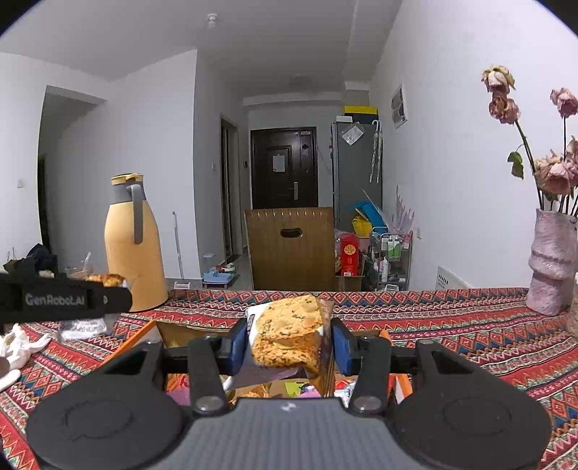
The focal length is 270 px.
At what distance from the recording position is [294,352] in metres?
0.11

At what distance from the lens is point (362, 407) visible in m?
0.05

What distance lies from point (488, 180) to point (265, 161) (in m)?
4.19

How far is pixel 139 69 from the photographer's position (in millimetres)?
2220

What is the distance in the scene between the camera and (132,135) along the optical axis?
8.008 feet

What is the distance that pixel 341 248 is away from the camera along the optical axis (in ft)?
6.17

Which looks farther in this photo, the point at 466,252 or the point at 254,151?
the point at 254,151

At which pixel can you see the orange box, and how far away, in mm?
[144, 334], 320 mm

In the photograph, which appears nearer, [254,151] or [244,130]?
[244,130]

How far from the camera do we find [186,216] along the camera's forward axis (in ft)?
8.71

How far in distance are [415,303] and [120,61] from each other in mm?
3541

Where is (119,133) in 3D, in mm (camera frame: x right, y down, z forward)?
(-2016, -1508, 2439)

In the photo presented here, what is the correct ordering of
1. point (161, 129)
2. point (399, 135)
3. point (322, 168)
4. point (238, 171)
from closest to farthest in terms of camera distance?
point (399, 135) → point (161, 129) → point (238, 171) → point (322, 168)

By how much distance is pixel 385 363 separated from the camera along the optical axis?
0.07m

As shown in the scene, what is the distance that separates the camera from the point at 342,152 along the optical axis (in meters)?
2.75

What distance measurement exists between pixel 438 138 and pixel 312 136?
11.334 feet

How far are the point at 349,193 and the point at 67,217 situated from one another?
3.77 m

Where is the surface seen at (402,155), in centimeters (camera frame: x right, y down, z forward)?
(93.4, -87.5, 196.8)
